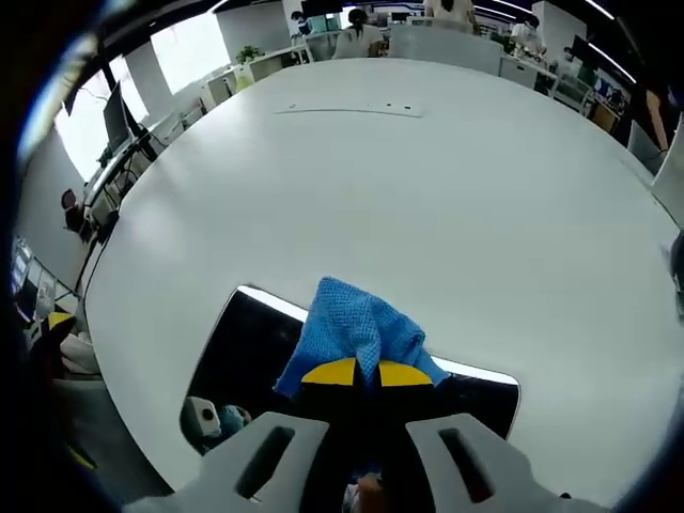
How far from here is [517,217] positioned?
17.7 centimetres

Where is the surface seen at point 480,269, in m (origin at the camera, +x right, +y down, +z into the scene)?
(0.099, 0.008, 0.157)

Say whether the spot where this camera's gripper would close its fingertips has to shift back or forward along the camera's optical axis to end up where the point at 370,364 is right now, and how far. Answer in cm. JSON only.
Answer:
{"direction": "back", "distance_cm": 2.7}

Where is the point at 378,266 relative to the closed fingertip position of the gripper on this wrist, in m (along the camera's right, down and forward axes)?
(0.007, -0.050, 0.042)

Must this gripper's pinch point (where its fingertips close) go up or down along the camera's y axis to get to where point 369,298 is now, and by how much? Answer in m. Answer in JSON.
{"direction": "up", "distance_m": 0.034}

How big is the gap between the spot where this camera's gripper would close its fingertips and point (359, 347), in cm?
2.5

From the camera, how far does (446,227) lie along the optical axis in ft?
0.592

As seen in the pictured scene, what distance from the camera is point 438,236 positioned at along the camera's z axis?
177 mm

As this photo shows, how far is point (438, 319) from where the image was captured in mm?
143

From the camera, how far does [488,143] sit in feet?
0.802

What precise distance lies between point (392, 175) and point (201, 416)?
0.288 metres

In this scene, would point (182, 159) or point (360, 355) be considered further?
point (182, 159)

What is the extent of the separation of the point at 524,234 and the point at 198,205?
0.386 m

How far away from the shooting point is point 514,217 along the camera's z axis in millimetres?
177

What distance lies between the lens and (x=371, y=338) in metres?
0.107

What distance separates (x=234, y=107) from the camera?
0.500 metres

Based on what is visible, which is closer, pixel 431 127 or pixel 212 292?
pixel 212 292

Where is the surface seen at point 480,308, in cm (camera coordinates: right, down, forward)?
(9.1, 3.5, 14.2)

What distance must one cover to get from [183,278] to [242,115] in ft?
1.496

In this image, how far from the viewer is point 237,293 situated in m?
0.168

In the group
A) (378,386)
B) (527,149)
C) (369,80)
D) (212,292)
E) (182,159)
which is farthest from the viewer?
(369,80)

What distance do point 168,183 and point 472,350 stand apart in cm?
53.8

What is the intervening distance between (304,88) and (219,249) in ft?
1.716

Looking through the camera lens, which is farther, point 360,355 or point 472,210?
point 472,210

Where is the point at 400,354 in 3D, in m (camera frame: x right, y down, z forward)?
(0.026, 0.053, 0.118)

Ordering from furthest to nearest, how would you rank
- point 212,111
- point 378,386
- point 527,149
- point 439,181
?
point 212,111
point 527,149
point 439,181
point 378,386

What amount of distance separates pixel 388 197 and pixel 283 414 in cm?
19.2
